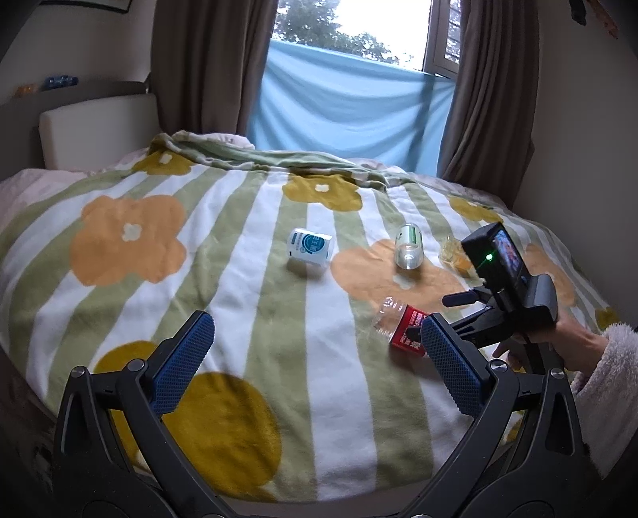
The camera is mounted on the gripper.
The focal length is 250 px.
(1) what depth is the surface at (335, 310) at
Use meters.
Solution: 0.357 m from the camera.
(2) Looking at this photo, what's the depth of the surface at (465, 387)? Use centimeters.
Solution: It's 6.5 cm away.
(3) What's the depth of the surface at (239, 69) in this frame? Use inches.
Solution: Close to 32.1 in.
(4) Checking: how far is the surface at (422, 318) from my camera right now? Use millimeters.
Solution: Depth: 292 mm.
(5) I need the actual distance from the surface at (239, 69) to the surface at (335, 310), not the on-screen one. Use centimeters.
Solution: About 102.7 cm.
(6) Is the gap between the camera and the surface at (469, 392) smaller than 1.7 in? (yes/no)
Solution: no
